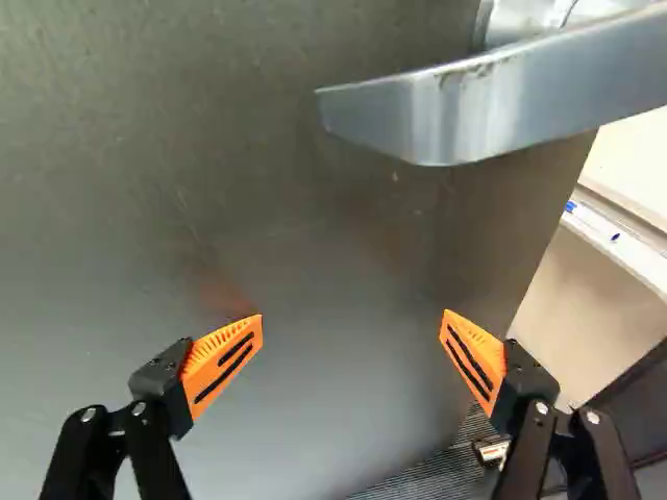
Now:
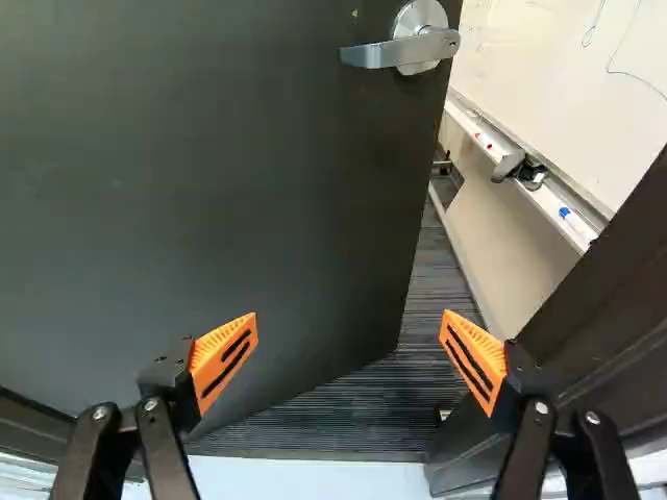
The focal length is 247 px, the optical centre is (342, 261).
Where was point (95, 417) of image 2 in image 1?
on the gripper
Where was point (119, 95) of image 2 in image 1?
out of view
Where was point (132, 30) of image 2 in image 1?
out of view
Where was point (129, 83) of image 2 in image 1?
out of view
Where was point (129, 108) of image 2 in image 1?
out of view
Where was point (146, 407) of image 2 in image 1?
on the gripper
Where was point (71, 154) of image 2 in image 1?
out of view
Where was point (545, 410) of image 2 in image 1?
on the gripper
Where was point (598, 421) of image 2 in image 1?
on the gripper
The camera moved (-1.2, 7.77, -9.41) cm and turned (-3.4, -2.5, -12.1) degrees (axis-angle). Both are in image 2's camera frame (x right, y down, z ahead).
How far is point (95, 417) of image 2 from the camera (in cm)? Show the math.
Same point in image 1: it moves with the camera, so can't triangulate
Depth ~ 9.5 cm
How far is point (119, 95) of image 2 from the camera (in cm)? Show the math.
Same point in image 1: out of view, so can't triangulate
Depth ~ 26.4 cm
